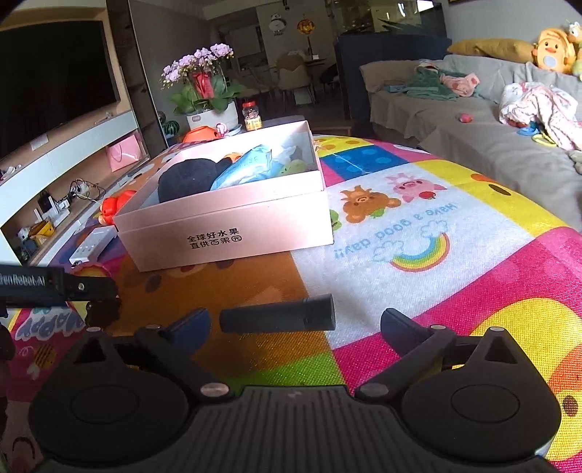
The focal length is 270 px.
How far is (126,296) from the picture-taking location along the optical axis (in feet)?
0.737

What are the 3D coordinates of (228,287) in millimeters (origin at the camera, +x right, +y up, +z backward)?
(-54, -34, -212)

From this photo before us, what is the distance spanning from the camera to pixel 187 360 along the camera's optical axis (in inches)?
2.69

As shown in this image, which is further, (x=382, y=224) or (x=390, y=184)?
(x=390, y=184)

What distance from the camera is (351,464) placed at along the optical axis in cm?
3.4

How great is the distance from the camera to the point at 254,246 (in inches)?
9.04

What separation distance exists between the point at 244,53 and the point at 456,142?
525.9 cm

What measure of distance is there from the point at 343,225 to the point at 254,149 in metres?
0.131

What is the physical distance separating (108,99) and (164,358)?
8.828 ft

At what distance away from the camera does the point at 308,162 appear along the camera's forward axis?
0.309 metres

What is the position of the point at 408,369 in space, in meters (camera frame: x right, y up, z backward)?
(0.031, -0.034, -0.063)

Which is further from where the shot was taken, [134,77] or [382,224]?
[134,77]

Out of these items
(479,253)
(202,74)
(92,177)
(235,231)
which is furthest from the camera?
(92,177)

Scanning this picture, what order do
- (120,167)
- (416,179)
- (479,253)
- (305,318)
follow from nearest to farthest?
1. (305,318)
2. (479,253)
3. (416,179)
4. (120,167)

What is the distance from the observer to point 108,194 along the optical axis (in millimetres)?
1720

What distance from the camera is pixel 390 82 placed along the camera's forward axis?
5.052 ft

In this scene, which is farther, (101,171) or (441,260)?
(101,171)

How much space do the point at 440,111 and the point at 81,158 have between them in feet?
7.519

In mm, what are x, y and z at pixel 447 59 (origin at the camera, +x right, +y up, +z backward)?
(1086, 1333, -1362)

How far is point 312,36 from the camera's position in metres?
3.741

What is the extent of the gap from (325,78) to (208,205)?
158.50 inches

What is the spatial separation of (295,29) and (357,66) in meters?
3.292

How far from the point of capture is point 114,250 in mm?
304
